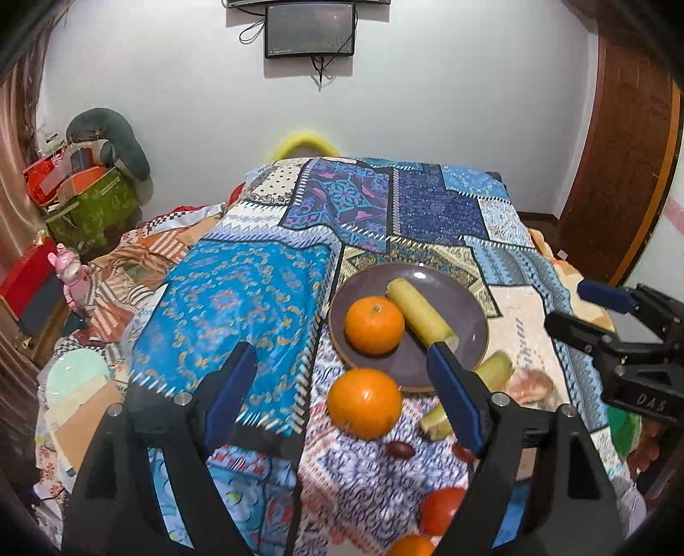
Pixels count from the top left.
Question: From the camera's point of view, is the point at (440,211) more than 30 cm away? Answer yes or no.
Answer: Yes.

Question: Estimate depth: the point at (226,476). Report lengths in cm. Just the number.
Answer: 16.7

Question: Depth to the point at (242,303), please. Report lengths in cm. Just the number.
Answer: 27.9

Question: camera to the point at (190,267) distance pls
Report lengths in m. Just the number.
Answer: 0.317

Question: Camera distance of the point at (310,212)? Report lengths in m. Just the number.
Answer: 0.433

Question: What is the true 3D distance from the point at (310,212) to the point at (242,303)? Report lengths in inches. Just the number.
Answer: 8.5

